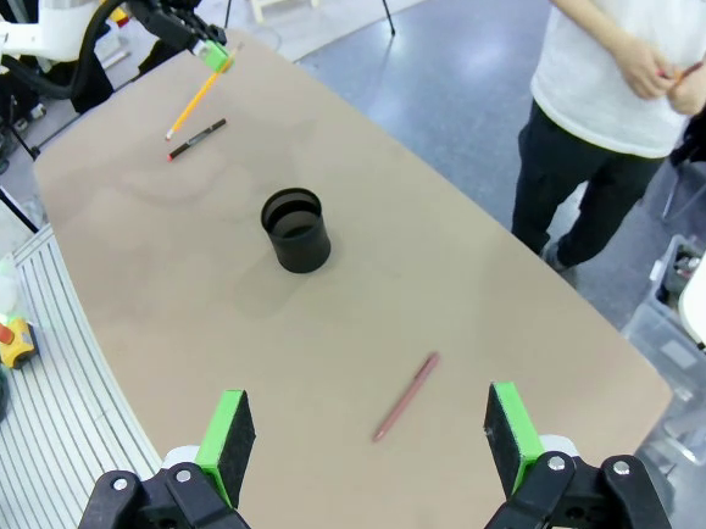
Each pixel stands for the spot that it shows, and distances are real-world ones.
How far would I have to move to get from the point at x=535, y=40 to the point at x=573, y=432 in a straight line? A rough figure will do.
103 inches
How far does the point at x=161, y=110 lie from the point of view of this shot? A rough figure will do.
33 inches
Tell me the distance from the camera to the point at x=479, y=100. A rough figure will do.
83 inches
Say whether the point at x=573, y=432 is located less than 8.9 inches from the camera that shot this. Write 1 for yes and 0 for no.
0
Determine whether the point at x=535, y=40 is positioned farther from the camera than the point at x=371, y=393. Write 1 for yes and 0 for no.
1
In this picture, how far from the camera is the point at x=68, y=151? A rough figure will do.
32 inches
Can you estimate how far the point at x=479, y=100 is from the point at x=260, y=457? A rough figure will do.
82 inches
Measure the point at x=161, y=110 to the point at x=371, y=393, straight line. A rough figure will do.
28 inches
